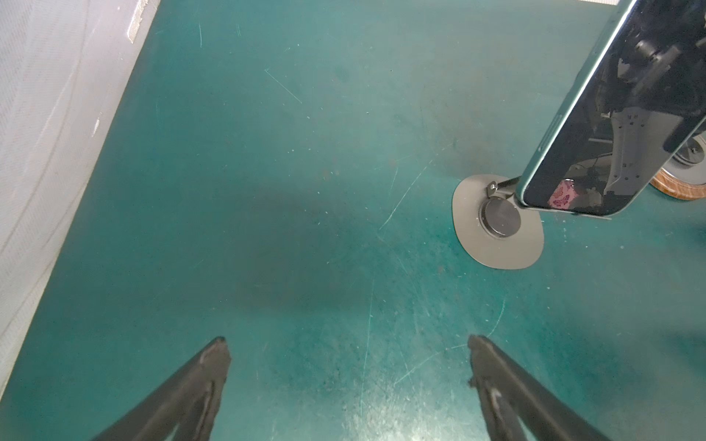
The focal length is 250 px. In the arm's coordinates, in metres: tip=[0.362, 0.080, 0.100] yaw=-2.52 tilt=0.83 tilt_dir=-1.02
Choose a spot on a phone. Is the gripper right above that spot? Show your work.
Phone: at (633, 106)
Where the gripper would land: (336, 337)
Gap right in the image ≈ 0.145 m
Gap up in the image ≈ 0.106 m
Image right, in the arm's axes = (cos(yaw), sin(yaw)) = (cos(-2.52), sin(-2.52)) = (-0.813, -0.582)
Image up, in the arm's axes = (-sin(yaw), cos(yaw)) = (0.582, -0.813)
Move = gap right × image right + gap up × image up = 0.145 × (-0.813, -0.582) + 0.106 × (0.582, -0.813) = (-0.056, -0.171) m
Target = tip + move = (0.362, 0.080) + (-0.056, -0.171) = (0.306, -0.091) m
Distance to move = √((-0.056)² + (-0.171)²) = 0.180 m
Lined up (within 0.02 m)? 0.180 ≥ 0.02, so no
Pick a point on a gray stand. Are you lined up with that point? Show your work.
Gray stand: at (498, 230)
Where the gripper would land: (336, 337)
Gap right in the image ≈ 0.139 m
Gap up in the image ≈ 0.077 m
Image right, in the arm's axes = (cos(yaw), sin(yaw)) = (cos(-2.52), sin(-2.52)) = (-0.813, -0.582)
Image up, in the arm's axes = (-sin(yaw), cos(yaw)) = (0.582, -0.813)
Move = gap right × image right + gap up × image up = 0.139 × (-0.813, -0.582) + 0.077 × (0.582, -0.813) = (-0.068, -0.143) m
Target = tip + move = (0.362, 0.080) + (-0.068, -0.143) = (0.294, -0.063) m
Distance to move = √((-0.068)² + (-0.143)²) = 0.158 m
Lined up (within 0.02 m)? 0.158 ≥ 0.02, so no
